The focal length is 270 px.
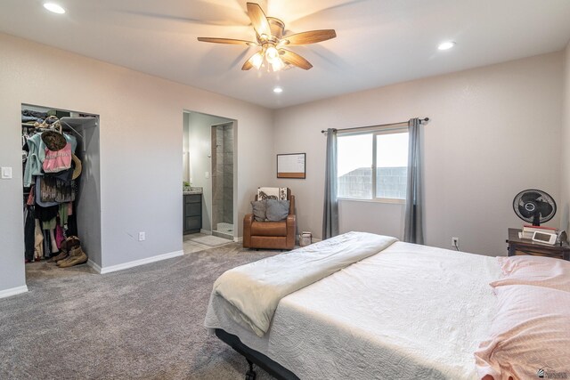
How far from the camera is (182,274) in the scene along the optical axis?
11.0 feet

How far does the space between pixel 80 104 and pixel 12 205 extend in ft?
4.20

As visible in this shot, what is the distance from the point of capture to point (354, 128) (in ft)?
14.5

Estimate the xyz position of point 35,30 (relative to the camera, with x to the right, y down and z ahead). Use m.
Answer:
(-2.40, -1.53, 2.58)

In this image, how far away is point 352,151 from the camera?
15.0 ft

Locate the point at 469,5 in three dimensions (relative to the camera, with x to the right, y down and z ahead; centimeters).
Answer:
(148, -147, 215)

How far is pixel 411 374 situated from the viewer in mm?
1004

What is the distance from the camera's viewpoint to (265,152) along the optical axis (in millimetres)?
5473

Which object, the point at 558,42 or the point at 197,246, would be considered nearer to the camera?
the point at 558,42

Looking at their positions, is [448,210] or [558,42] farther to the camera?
[448,210]

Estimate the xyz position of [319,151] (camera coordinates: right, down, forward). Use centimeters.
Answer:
(62, -69, 486)

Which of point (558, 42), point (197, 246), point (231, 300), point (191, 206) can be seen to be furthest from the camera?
point (191, 206)

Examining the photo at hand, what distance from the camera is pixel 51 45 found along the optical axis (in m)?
2.89

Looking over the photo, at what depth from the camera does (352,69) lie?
344 centimetres

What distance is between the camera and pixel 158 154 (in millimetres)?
3855

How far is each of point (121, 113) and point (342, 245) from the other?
3.19 meters

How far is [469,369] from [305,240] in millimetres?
3761

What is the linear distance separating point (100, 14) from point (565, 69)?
4.56 metres

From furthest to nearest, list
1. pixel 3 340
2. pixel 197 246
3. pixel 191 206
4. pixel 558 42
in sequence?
pixel 191 206 > pixel 197 246 > pixel 558 42 > pixel 3 340

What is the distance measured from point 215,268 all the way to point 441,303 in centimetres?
283

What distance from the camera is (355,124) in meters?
4.41

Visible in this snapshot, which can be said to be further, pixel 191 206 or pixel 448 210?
pixel 191 206

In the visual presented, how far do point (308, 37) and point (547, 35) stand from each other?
7.79ft
